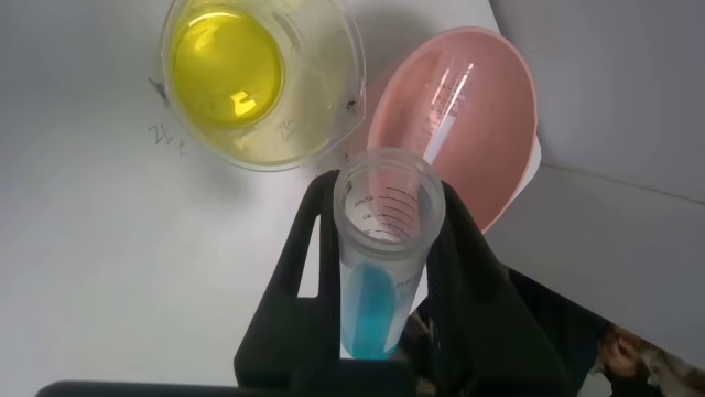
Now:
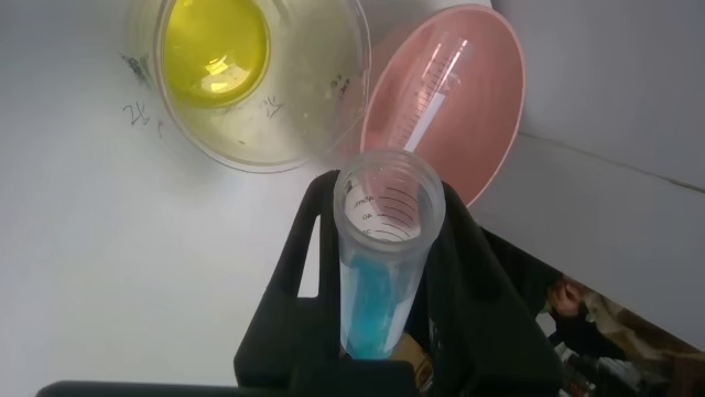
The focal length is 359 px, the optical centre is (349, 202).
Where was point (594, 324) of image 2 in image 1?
[658, 389]
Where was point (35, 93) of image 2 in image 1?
[75, 113]
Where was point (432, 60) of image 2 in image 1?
[441, 85]
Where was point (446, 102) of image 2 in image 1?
[457, 124]
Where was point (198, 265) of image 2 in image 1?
[213, 285]
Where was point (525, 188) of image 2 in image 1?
[556, 223]
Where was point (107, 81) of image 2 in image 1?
[137, 103]
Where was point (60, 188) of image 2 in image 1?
[88, 200]
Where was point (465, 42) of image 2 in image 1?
[471, 65]
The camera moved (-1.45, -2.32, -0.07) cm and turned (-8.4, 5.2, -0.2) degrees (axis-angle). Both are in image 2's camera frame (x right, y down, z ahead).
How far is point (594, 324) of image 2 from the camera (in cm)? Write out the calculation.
In image 1: (658, 389)
Lens distortion: small
Without the rotation = (658, 389) rotated by (8.4, -5.2, 0.2) degrees = (589, 318)
Disparity in y = 318 - 324 = -6 px, too small to triangulate
Depth ≈ 106.0 cm
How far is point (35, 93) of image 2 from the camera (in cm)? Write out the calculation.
In image 1: (75, 113)
Lens distortion: small
Without the rotation = (75, 113) rotated by (8.4, -5.2, 0.2) degrees = (3, 43)
Disparity in y = 43 - 93 = -50 px
Pixels from centre = 43 - 202 = -159 px
Depth = (focal length * move down - pixels from centre * move ahead) / disparity = (359 * (-2.32) - (-159) * (-0.07)) / (-50) = (-832.88 - 11.13) / (-50) = -844.01 / (-50) = 16.9 cm
